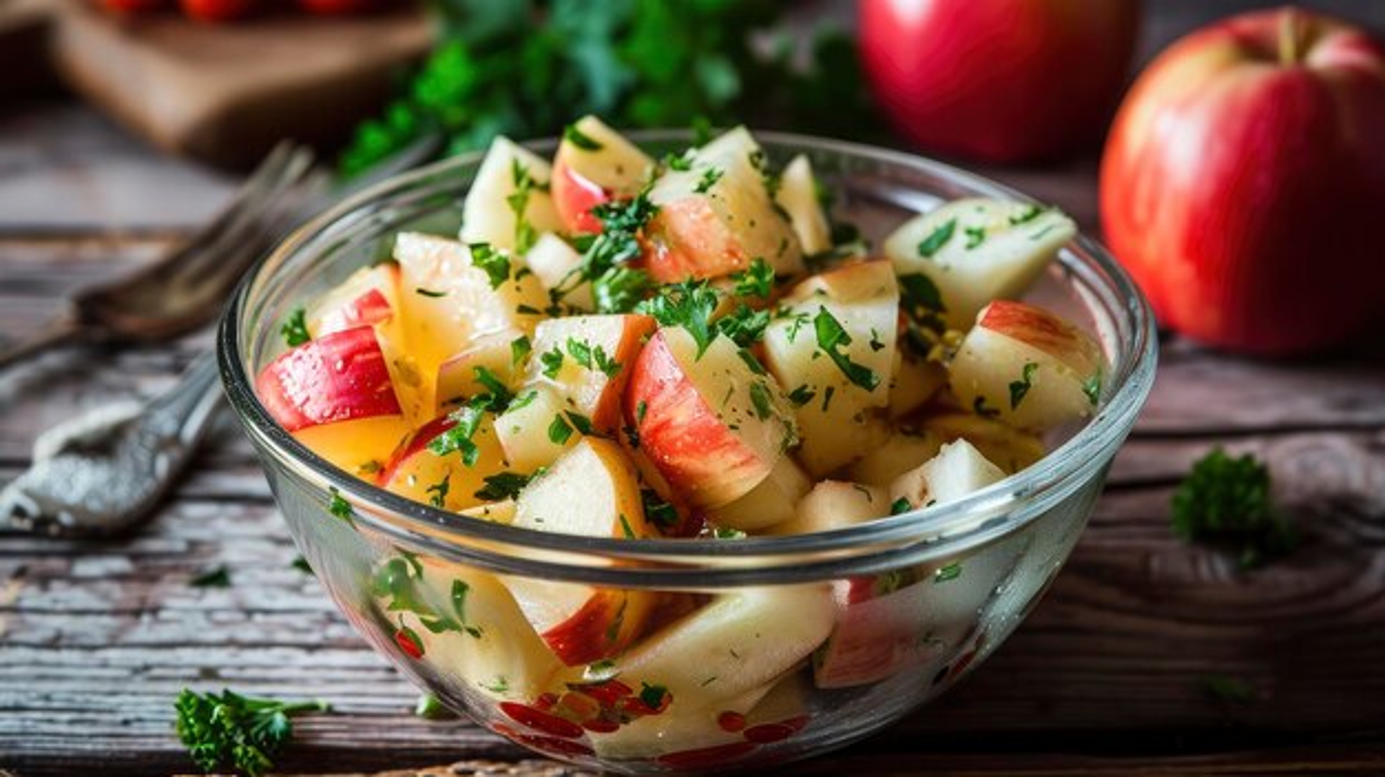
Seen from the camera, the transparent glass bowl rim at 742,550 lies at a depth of 44.6 centimeters.
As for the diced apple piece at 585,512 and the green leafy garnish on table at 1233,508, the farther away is the green leafy garnish on table.
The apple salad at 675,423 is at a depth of 47.7 centimeters.
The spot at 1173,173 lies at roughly 71.5 centimeters from the camera.
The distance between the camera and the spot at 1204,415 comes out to 67.9 centimeters.
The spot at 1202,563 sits 60.3 centimeters from the camera.
